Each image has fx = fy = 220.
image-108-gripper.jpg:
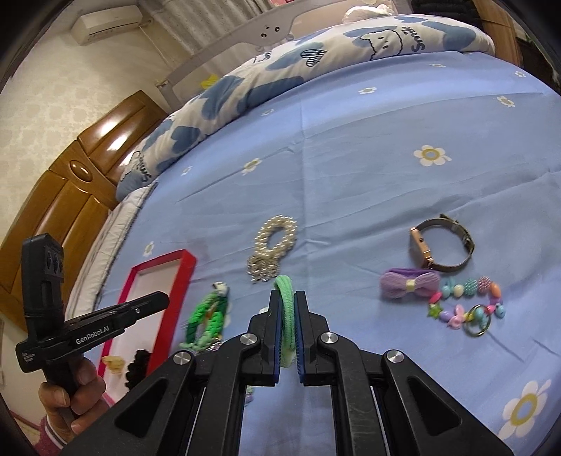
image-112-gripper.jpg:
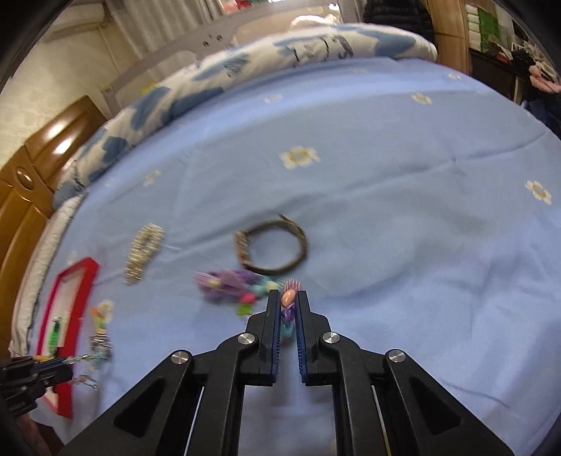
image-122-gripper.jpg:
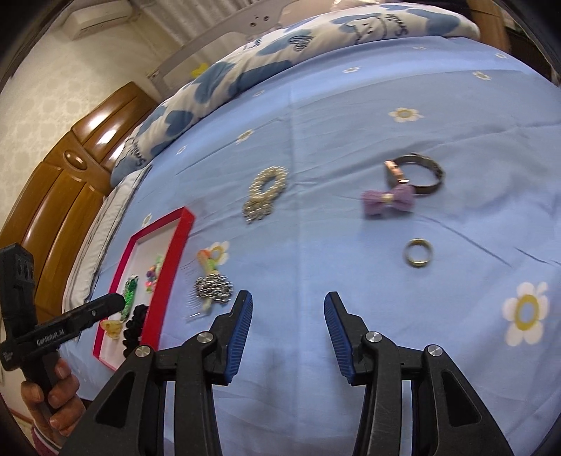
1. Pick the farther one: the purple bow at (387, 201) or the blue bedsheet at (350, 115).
the blue bedsheet
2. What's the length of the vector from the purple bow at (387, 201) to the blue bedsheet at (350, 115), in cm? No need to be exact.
21 centimetres
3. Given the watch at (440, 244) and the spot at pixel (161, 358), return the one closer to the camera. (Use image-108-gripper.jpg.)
the watch at (440, 244)
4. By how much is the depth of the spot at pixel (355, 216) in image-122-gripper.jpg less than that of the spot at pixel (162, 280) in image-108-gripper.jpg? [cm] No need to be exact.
14 centimetres
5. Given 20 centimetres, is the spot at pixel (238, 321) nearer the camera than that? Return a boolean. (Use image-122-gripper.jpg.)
true
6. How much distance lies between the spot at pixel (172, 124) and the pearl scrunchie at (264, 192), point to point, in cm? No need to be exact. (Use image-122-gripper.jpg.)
79 centimetres
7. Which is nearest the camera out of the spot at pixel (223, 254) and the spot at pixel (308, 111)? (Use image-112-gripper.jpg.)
the spot at pixel (223, 254)
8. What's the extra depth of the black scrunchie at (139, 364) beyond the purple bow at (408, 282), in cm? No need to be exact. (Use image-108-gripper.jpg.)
8 centimetres
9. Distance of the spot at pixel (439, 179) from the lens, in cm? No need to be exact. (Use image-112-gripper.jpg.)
18 centimetres
